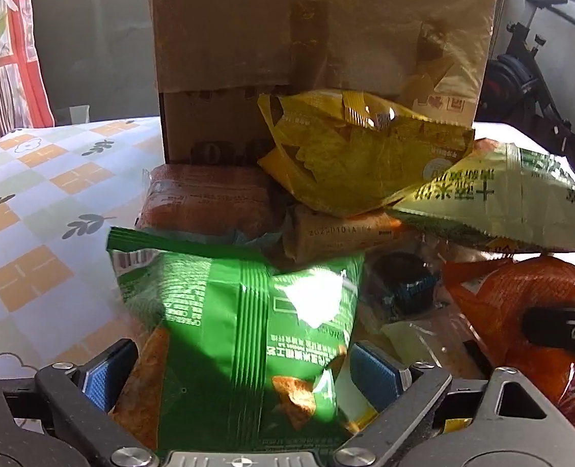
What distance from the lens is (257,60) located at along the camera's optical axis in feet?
0.868

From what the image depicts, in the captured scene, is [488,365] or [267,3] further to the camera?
[267,3]

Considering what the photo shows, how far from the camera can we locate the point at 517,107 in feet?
4.679

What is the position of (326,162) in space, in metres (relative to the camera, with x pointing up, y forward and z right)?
(0.041, 0.216, 0.022)

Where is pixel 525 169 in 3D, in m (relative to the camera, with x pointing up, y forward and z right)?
(0.042, 0.206, 0.152)

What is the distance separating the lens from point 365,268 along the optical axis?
24.7 cm

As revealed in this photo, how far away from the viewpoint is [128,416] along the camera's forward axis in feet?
0.321

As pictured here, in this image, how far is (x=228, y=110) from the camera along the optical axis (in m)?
0.284

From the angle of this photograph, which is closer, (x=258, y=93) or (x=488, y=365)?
(x=488, y=365)

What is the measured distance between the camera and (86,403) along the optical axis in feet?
0.230

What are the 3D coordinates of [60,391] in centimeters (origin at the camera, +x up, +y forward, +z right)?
(-3.7, 7.3, -5.3)

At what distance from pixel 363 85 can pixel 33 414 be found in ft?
0.984

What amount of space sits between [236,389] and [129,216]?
0.232 meters

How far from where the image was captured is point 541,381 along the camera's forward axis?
159 mm

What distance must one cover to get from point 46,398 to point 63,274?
191mm

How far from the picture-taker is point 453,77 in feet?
1.002

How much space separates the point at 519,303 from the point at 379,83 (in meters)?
0.201

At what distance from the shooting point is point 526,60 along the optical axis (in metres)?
1.316

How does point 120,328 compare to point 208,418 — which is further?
point 120,328

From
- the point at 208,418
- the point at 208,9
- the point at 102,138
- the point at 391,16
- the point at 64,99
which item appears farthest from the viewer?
the point at 64,99

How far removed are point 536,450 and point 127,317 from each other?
215mm

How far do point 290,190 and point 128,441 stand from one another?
0.211 meters

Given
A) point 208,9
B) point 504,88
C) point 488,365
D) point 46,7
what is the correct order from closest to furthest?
point 488,365
point 208,9
point 46,7
point 504,88
